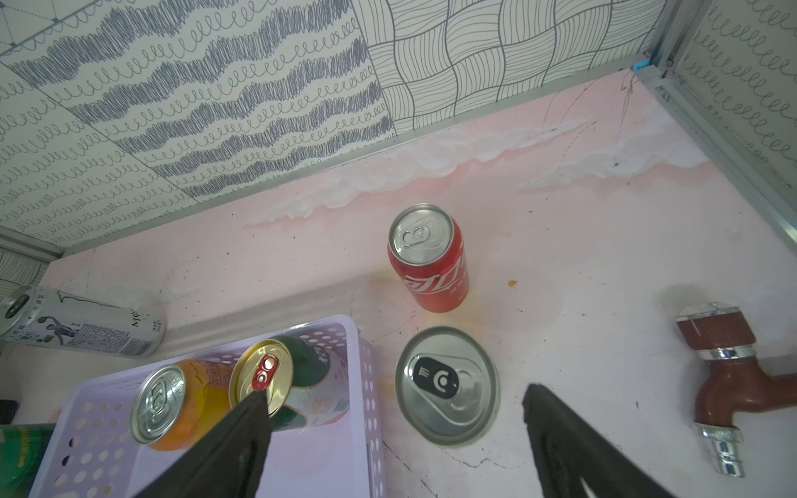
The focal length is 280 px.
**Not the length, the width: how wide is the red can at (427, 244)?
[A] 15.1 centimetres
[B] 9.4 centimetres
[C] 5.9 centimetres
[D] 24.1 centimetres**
[C]

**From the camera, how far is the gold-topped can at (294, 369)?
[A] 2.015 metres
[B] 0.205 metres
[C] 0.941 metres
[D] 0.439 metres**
[B]

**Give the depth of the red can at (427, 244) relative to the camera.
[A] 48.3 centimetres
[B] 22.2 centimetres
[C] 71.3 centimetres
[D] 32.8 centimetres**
[B]

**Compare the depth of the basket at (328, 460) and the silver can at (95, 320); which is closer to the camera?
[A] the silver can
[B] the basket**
[B]

